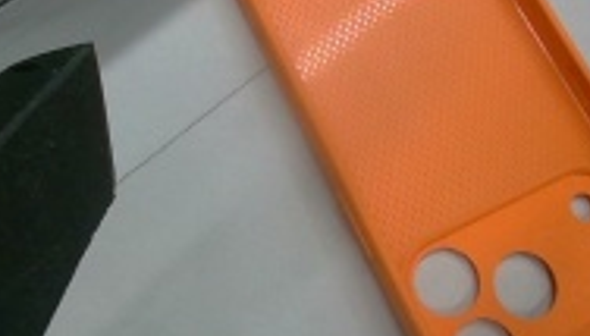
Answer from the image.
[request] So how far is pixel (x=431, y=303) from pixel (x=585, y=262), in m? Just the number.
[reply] 0.042
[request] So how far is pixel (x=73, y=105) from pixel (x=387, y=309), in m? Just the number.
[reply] 0.103
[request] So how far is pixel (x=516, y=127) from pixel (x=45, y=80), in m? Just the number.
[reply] 0.132
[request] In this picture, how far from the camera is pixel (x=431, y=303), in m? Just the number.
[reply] 0.169
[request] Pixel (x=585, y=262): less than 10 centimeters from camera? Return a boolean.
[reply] false
